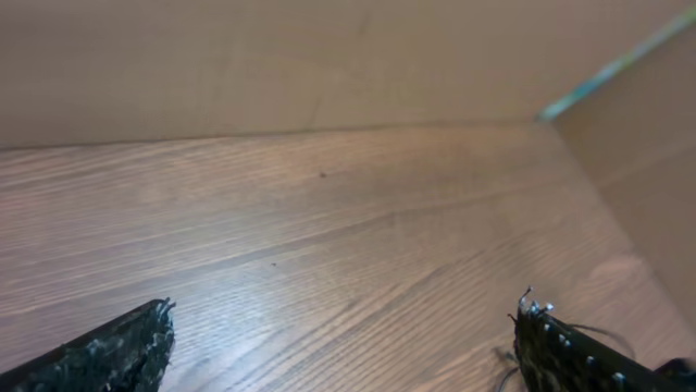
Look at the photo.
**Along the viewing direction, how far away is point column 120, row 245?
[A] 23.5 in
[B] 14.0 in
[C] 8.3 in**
B

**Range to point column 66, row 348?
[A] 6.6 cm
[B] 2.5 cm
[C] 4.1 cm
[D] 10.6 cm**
A

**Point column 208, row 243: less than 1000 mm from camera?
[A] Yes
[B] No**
A

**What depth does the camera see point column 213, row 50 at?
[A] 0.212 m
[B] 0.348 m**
B

